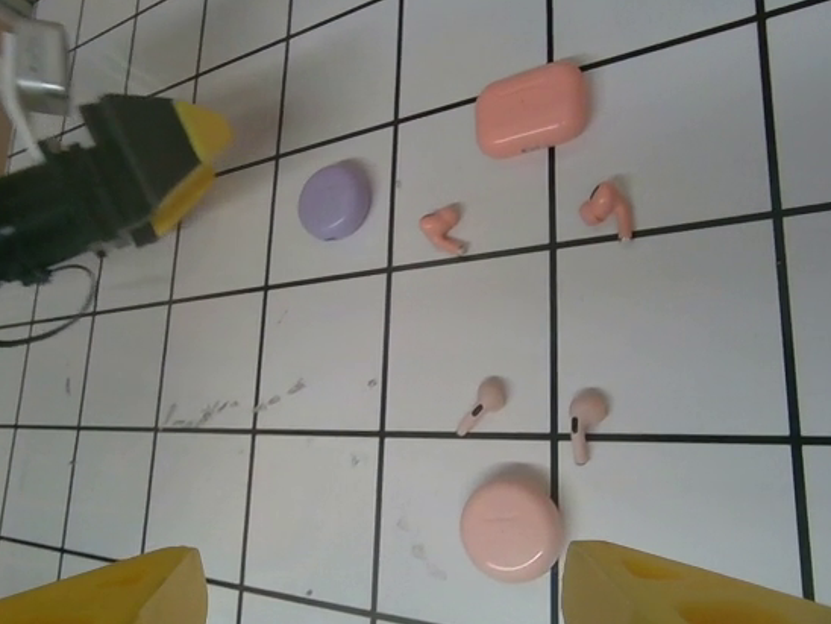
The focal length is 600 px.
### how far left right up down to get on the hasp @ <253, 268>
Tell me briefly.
I can't spot any hasp.

### fingers -> the pink case @ <531, 108>: lateral, vertical, depth? Tell me briefly.
Approximately 0.083 m right, 0.048 m up and 0.273 m forward.

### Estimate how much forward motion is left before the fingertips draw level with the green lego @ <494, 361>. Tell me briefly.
I don't see a green lego.

